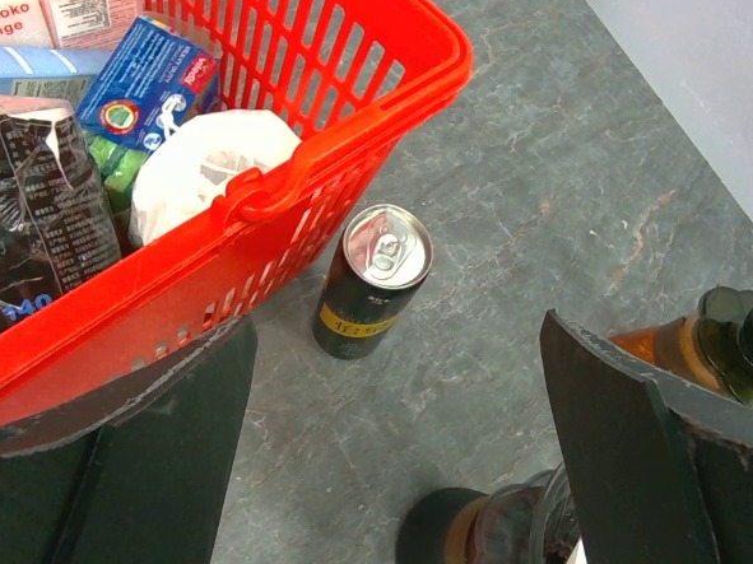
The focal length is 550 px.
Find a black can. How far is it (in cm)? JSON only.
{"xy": [382, 259], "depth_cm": 31.6}
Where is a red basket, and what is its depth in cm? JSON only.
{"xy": [26, 359], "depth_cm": 16.5}
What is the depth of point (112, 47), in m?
0.427
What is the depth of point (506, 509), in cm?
27.4
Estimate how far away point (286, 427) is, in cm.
39.9
